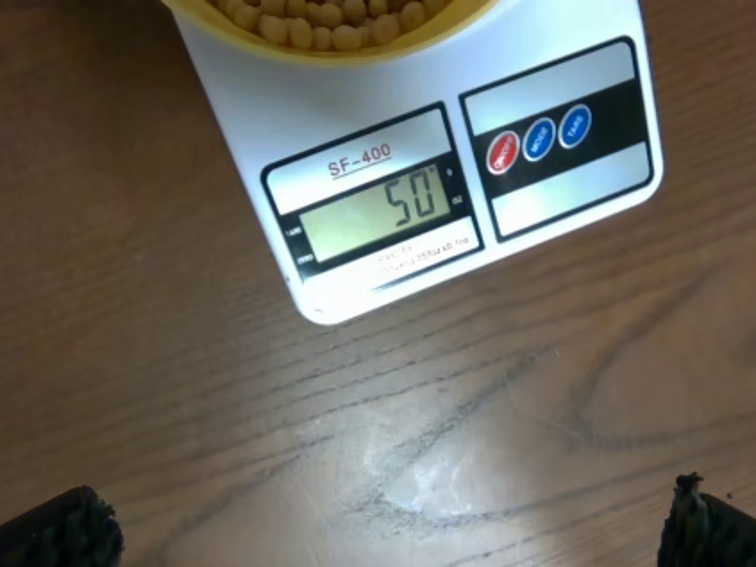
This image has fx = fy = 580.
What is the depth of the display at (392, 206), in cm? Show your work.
Physical size ~ 5.1 cm
Edges: (308, 238), (442, 188)
Size in the image = sqrt((442 - 308)**2 + (238 - 188)**2) = 143 px
Distance = focal length * physical size / size in the image = 580 * 5.1 / 143 = 20.7 cm
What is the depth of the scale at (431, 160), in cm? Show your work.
Physical size ~ 15.6 cm
Edges: (239, 171), (660, 148)
Size in the image = sqrt((660 - 239)**2 + (171 - 148)**2) = 422 px
Distance = focal length * physical size / size in the image = 580 * 15.6 / 422 = 21.4 cm
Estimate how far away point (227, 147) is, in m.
0.19
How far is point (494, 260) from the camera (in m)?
0.22
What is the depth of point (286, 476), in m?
0.24
